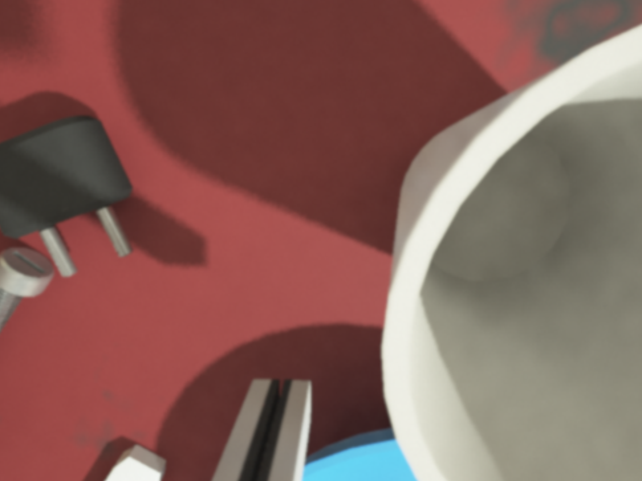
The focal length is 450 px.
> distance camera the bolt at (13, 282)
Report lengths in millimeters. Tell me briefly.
136 millimetres or so.
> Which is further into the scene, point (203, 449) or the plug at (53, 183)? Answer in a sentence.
I'd go with point (203, 449).
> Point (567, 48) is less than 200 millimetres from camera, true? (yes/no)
Yes.
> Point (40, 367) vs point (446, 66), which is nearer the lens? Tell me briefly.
Should be point (446, 66).
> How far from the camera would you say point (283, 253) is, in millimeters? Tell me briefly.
Somewhere near 144 millimetres.
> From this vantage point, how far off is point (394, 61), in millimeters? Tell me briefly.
About 127 millimetres.
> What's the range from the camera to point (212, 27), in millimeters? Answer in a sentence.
Its depth is about 128 millimetres.
